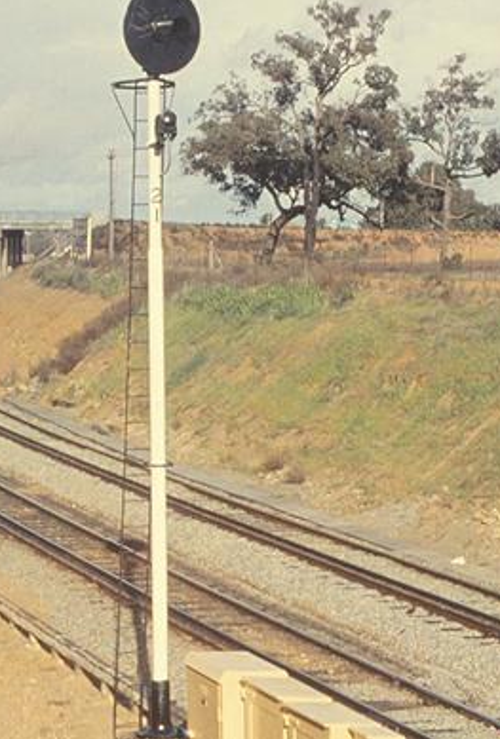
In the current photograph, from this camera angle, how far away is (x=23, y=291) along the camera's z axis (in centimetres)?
6993

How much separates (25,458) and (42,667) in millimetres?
17046

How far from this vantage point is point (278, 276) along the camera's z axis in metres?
50.7

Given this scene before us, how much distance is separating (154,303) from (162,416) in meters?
0.95

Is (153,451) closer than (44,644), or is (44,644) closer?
(153,451)

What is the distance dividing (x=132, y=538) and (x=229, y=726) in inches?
525

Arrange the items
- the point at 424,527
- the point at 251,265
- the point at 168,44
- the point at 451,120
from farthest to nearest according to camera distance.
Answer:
1. the point at 451,120
2. the point at 251,265
3. the point at 424,527
4. the point at 168,44

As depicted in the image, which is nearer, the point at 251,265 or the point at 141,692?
the point at 141,692

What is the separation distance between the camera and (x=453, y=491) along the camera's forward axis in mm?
28121

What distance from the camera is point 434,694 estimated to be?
16.1m

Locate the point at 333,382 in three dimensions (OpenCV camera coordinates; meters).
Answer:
(1.77, 0.29, 36.97)

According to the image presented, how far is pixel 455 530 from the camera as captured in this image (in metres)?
26.0

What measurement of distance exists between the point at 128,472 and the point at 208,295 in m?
16.9

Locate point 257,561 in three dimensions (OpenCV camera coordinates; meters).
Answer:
(0.11, 2.68, 24.14)

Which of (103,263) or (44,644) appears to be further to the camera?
(103,263)

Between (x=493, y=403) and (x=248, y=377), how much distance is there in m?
11.1

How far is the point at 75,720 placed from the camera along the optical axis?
17345 mm

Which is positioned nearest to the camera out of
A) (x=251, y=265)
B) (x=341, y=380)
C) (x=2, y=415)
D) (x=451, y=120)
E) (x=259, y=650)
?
(x=259, y=650)

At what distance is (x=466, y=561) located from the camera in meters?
24.0

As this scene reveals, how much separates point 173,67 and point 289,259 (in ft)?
152

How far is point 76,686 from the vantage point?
18.3m

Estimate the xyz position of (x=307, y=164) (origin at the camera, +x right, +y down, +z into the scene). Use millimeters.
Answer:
(2195, -7902, 67744)

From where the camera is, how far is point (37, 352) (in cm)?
5766
